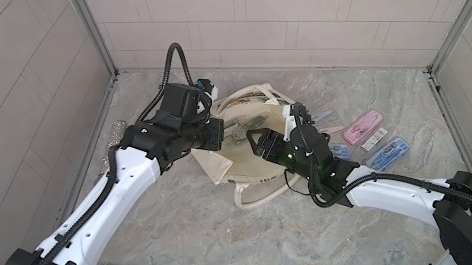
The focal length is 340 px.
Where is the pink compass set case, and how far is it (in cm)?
(354, 136), 102.3 cm
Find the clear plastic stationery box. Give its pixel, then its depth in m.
(379, 135), 1.013 m
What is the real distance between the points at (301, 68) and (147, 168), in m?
0.821
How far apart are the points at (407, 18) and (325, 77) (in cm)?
32.4
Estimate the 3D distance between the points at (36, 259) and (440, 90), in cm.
123.5
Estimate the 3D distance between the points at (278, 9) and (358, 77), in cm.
37.5
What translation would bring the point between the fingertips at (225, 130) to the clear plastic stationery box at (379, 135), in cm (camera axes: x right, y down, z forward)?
43.6, 3.5, 22.2
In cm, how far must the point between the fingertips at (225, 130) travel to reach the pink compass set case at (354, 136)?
43.5
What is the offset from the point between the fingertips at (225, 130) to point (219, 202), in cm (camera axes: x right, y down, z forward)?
-2.6, 20.1, 10.9
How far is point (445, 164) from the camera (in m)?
0.972
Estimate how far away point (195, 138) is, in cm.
64.8
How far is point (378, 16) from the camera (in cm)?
109.1
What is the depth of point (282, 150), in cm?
73.1
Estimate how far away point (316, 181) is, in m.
0.658
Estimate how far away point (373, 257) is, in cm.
81.7
